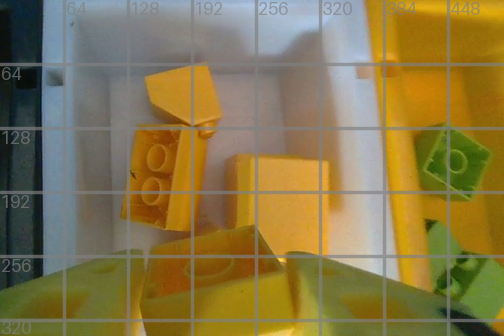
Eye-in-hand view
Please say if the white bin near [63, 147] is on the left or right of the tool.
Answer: left
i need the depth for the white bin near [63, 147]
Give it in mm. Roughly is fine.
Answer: 119 mm
